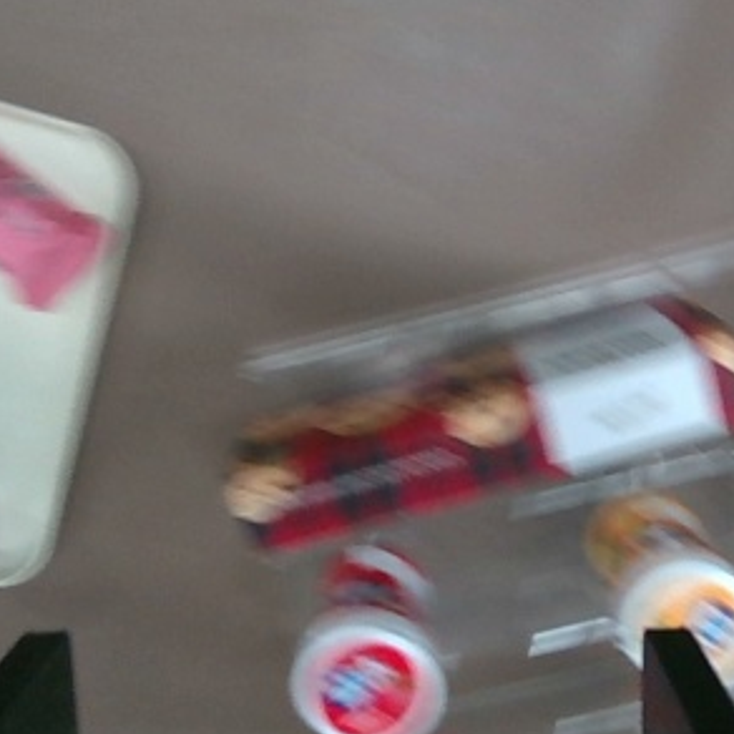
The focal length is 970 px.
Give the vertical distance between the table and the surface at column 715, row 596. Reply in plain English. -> The surface at column 715, row 596 is 17.0 cm above the table.
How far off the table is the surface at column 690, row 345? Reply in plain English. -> The surface at column 690, row 345 is 10.9 cm above the table.
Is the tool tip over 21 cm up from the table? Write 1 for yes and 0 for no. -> 1.
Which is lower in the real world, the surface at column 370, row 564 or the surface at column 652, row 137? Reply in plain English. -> Of the surface at column 370, row 564 and the surface at column 652, row 137, the surface at column 652, row 137 is lower.
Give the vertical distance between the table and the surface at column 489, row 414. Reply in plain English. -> Measured up from the table, the surface at column 489, row 414 is at 11.1 cm.
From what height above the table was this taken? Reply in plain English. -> The lens's height over the table is 52.9 cm.
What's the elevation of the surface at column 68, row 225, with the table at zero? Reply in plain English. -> Measured up from the table, the surface at column 68, row 225 is at 2.1 cm.
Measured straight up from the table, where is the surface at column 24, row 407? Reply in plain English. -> Relative to the table, the height of the surface at column 24, row 407 is 0.0 cm.
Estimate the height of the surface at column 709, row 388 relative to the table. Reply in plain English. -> Measured up from the table, the surface at column 709, row 388 is at 11.2 cm.
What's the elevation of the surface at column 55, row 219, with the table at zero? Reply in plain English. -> Relative to the table, the height of the surface at column 55, row 219 is 2.5 cm.
